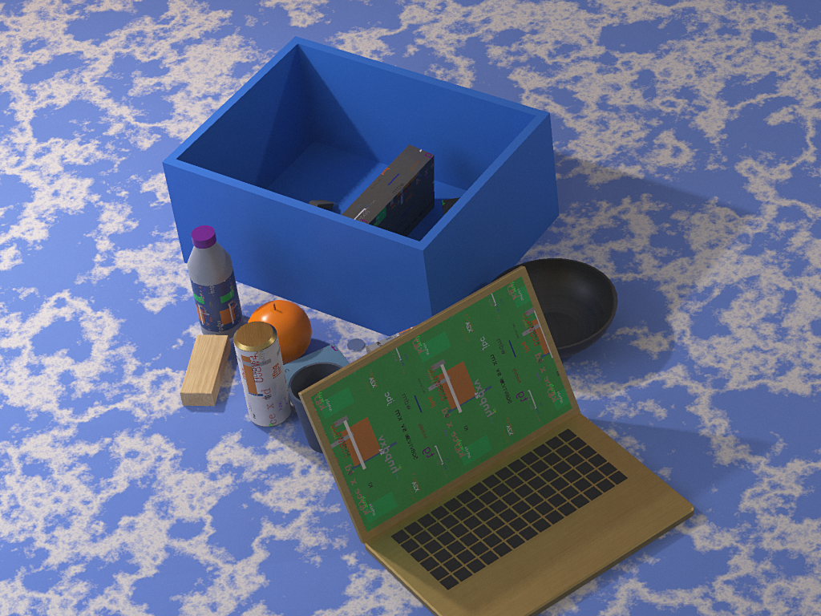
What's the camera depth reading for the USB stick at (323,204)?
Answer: 3.45 m
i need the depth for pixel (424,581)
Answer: 2.95 m
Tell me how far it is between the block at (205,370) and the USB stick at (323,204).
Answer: 0.34 m
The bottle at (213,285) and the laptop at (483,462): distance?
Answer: 0.43 m
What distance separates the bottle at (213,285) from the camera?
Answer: 3.25 m
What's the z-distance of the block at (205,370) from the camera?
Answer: 3.24 m
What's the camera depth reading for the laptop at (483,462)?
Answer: 3.07 m
